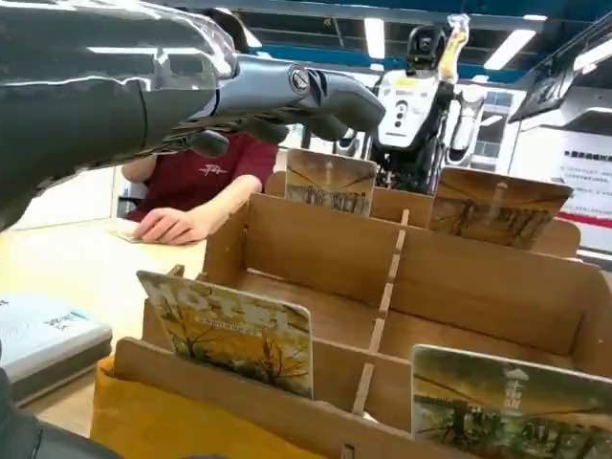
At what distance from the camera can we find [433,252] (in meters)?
0.230

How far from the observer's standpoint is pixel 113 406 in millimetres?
151

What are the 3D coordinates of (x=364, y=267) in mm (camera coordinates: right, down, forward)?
(34, 22, 243)

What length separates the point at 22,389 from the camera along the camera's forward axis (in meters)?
0.189

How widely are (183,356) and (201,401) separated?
0.017m

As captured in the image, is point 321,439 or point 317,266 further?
point 317,266

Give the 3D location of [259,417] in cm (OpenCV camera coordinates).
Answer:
(-1.6, 6.5, 13.9)

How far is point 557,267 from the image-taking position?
215 millimetres

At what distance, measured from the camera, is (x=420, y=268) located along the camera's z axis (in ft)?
0.766

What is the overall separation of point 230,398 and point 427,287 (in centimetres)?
13.5

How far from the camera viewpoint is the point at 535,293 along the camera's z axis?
0.219m

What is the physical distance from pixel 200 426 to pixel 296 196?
14.5 centimetres

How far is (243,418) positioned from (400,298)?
0.127m

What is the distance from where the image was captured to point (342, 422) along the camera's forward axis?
0.430 ft

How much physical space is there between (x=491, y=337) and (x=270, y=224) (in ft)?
0.461

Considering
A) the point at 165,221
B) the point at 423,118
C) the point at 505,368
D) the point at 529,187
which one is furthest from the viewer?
the point at 423,118

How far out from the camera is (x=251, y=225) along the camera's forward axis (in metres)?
0.261

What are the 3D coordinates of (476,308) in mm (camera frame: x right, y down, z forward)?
(92, 43, 229)

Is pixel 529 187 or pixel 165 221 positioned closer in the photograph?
pixel 529 187

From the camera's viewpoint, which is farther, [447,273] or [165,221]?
[165,221]

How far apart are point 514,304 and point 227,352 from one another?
0.530 feet

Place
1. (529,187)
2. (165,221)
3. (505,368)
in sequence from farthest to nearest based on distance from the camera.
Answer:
(165,221), (529,187), (505,368)

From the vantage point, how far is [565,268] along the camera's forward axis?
0.214 m
